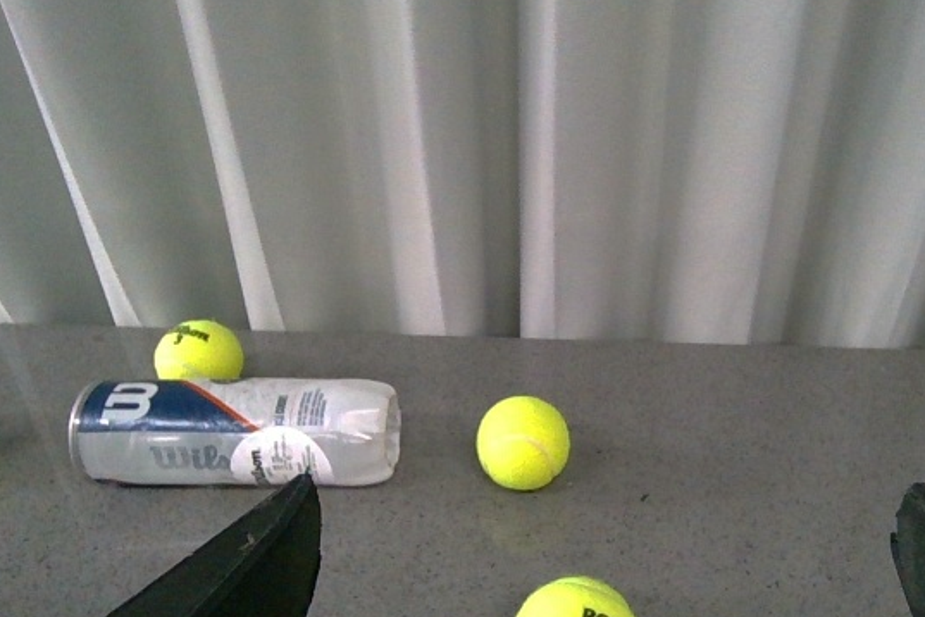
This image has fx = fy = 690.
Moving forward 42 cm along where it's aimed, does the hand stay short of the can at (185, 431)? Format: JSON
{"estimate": false}
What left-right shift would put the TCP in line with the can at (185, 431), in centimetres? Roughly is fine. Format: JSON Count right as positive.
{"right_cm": -25}
